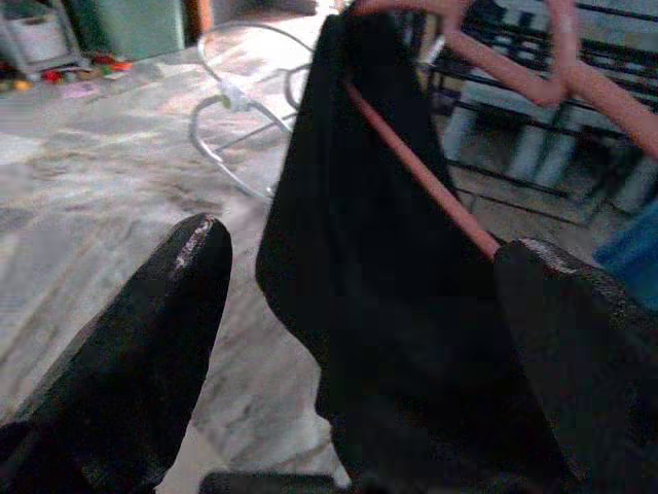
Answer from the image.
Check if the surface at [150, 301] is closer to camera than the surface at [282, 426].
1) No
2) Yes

2

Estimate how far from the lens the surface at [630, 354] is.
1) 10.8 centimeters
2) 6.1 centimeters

2

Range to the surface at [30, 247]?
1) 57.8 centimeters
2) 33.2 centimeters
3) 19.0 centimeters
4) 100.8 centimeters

4

